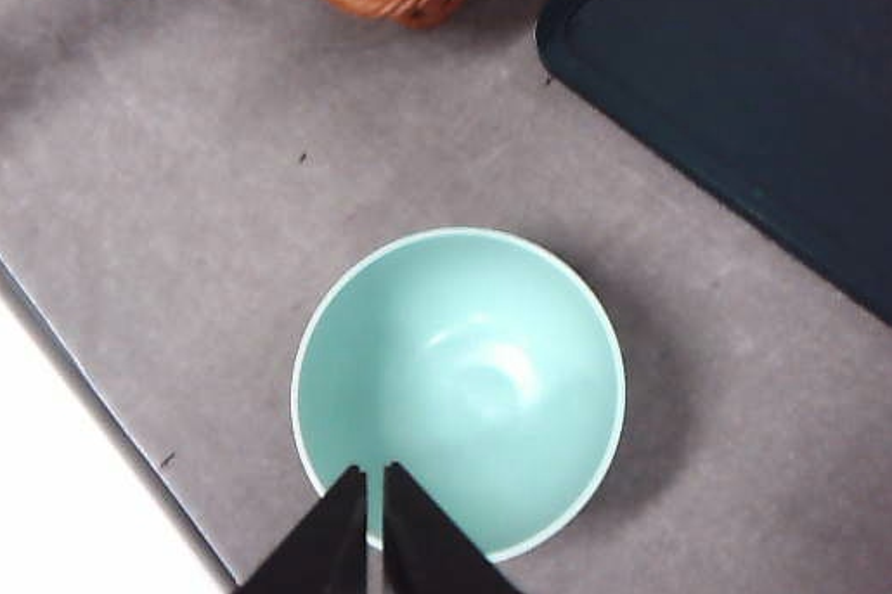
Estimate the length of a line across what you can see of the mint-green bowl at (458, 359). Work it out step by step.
Physical span ≈ 12.5 cm
Opposite edges: (295, 371), (622, 410)
Span in pixels = √((622 - 295)² + (410 - 371)²) = 329 px
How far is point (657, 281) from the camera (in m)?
0.32
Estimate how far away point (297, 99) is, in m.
0.40
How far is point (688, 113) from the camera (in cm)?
33.2
